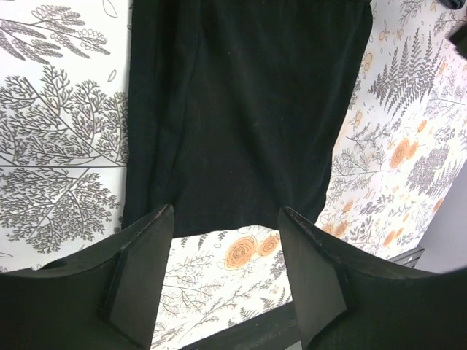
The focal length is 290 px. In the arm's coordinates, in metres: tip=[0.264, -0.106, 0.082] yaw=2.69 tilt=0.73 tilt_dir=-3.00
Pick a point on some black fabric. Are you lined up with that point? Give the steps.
Black fabric: at (242, 83)
Going straight down, the gripper lands at: (170, 169)
Gap right in the picture ≈ 0.053 m
Gap up in the picture ≈ 0.053 m
Picture right, in the arm's axes = (cos(yaw), sin(yaw)) = (cos(2.69), sin(2.69)) = (-0.900, 0.436)
Picture up, in the arm's axes = (-sin(yaw), cos(yaw)) = (-0.436, -0.900)
Move = gap right × picture right + gap up × picture up = 0.053 × (-0.900, 0.436) + 0.053 × (-0.436, -0.900) = (-0.071, -0.025) m
Goal = tip + move = (0.264, -0.106) + (-0.071, -0.025) = (0.193, -0.131) m
Length of the move = √((-0.071)² + (-0.025)²) = 0.075 m
Lined up (within 0.02 m)? 0.075 ≥ 0.02, so no
